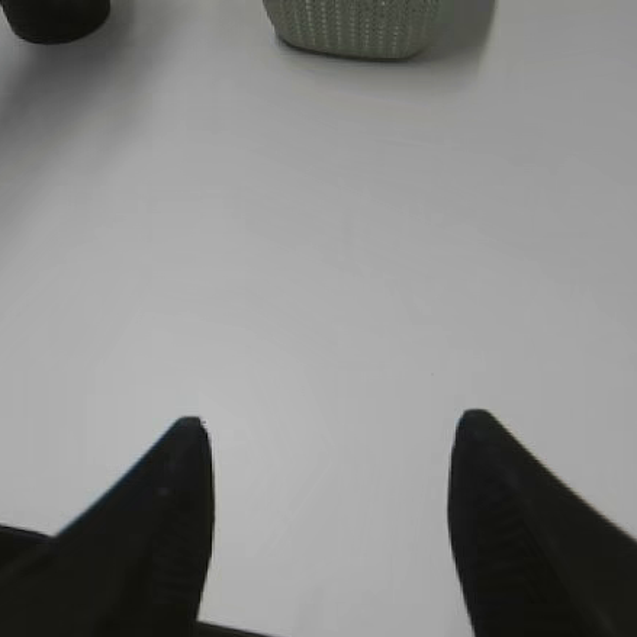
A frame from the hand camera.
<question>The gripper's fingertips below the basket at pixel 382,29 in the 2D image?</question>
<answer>yep</answer>
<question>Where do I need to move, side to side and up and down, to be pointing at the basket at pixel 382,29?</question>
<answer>right by 4.1cm / up by 5.3cm</answer>
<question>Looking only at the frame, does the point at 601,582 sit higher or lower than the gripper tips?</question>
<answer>lower</answer>
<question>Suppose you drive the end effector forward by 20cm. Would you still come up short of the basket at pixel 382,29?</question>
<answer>yep</answer>
